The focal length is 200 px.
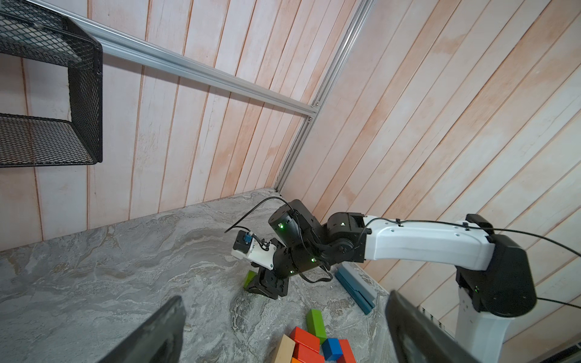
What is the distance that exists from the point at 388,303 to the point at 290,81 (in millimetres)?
706

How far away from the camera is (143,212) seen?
1.702ft

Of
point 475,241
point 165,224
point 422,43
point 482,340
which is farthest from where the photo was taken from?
point 422,43

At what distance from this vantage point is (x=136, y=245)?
0.457 meters

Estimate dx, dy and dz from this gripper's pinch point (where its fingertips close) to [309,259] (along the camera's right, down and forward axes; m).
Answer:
(0.045, 0.076, 0.278)

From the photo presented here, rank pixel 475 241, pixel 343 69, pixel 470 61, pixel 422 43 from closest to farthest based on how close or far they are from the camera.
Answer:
pixel 475 241
pixel 470 61
pixel 422 43
pixel 343 69

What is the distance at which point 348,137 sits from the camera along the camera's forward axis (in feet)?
2.696

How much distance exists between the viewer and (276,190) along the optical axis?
38.86 inches

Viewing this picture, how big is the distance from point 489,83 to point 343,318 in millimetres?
766

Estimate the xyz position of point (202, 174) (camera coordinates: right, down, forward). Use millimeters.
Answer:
(-245, -31, 604)

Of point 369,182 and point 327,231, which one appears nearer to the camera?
point 327,231

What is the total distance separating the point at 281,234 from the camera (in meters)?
0.363

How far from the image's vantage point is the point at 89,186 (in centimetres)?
39.4

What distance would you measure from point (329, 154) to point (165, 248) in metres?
0.668

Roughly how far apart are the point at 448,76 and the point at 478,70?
69 millimetres

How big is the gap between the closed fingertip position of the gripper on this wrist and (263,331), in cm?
42.2

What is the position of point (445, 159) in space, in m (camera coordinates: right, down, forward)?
(0.530, -0.081, 0.671)

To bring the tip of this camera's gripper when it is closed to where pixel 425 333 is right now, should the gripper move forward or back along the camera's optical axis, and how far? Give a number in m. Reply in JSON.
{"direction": "back", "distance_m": 0.028}

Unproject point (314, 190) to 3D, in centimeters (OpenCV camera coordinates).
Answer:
(13.4, 2.1, 92.8)

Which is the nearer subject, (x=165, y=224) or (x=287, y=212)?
(x=287, y=212)

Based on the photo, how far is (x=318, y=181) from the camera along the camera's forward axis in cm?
91.2

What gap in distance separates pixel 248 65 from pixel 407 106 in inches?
21.75

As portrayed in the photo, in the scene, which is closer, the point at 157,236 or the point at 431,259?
the point at 431,259

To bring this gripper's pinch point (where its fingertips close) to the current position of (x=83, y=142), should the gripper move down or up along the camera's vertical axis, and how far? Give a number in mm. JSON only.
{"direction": "up", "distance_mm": 108}

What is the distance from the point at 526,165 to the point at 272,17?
79.9cm

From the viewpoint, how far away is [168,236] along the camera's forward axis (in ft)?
1.677

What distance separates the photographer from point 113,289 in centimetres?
37.5
